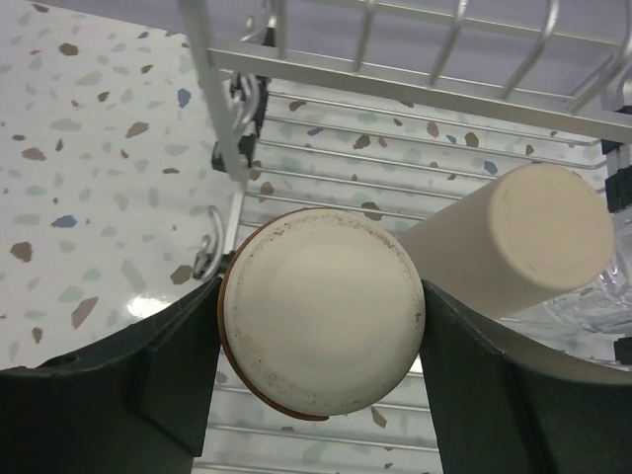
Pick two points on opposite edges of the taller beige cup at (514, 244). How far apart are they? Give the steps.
Actual span ~ 6.0 cm
Opposite edges: (482, 186), (546, 299)
Span in the image = sqrt((546 - 482)**2 + (299 - 186)**2) = 130 px
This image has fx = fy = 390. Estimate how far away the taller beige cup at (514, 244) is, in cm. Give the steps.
Depth = focal length * actual span / span in the image = 390 * 6.0 / 130 = 18.0 cm
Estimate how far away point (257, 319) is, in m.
0.114
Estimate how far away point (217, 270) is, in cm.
25.6
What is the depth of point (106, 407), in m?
0.068
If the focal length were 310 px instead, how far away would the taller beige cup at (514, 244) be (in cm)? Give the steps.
Depth = focal length * actual span / span in the image = 310 * 6.0 / 130 = 14.3 cm
